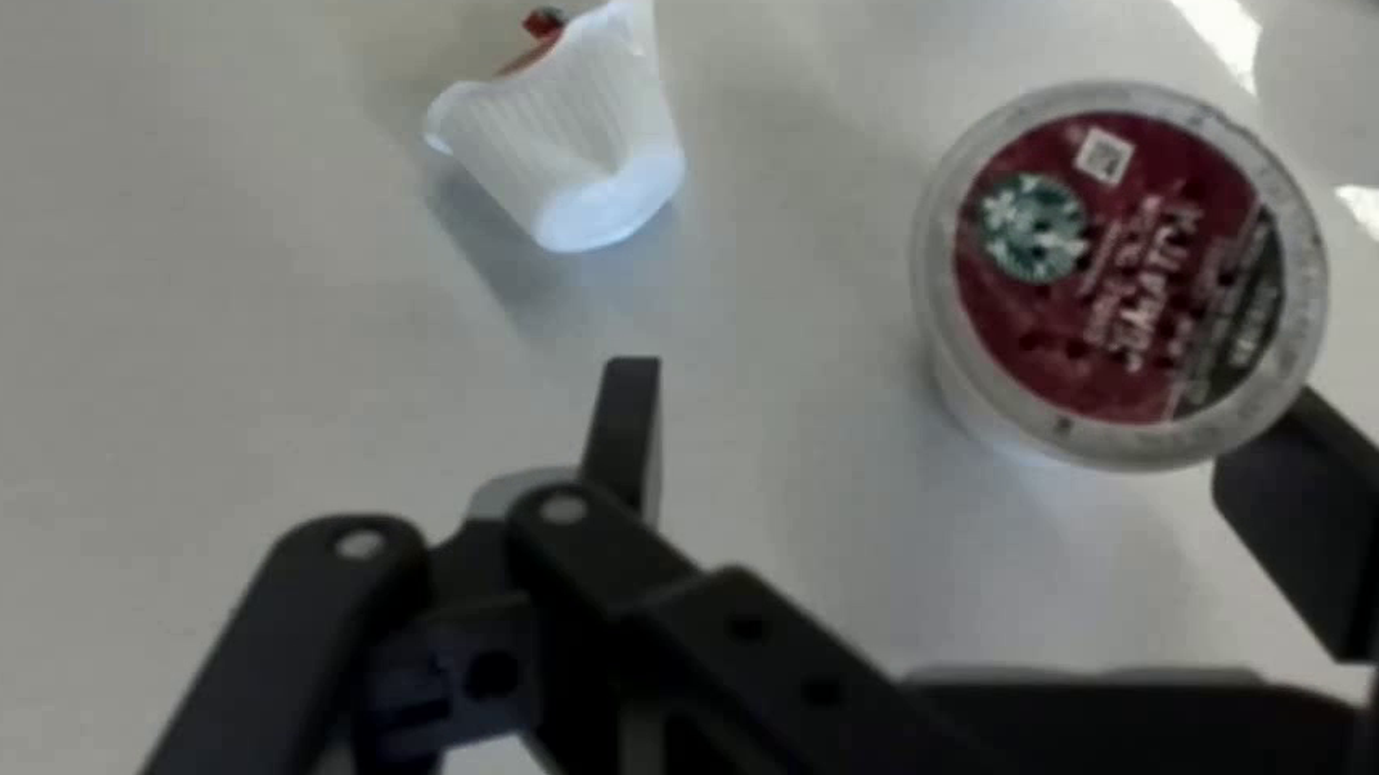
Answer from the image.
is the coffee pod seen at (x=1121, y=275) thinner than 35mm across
No

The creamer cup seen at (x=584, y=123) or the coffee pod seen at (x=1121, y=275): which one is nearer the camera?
The coffee pod

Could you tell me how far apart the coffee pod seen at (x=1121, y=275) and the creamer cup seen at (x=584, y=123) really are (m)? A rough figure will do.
0.08m

